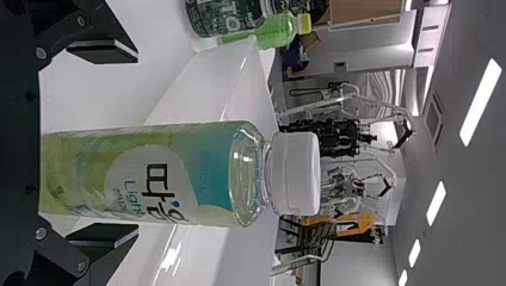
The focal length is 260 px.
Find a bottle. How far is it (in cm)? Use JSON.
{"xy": [189, 174], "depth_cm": 11.7}
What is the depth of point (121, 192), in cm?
12.8
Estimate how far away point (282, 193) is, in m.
0.115
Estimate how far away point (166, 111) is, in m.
0.262
